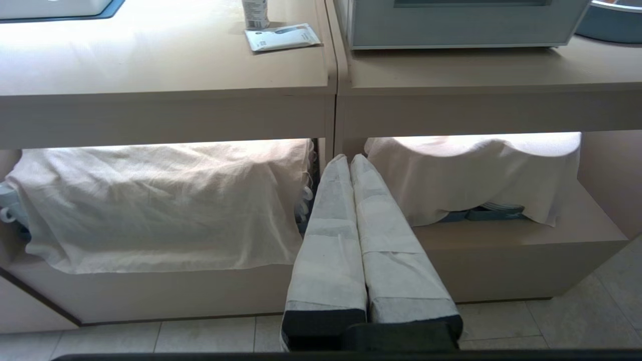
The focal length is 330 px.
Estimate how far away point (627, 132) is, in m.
0.880
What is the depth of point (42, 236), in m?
0.818
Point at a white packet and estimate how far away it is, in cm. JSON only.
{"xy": [288, 36], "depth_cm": 58.4}
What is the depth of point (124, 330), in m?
1.092
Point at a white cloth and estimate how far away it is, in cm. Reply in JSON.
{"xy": [179, 207], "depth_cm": 79.6}
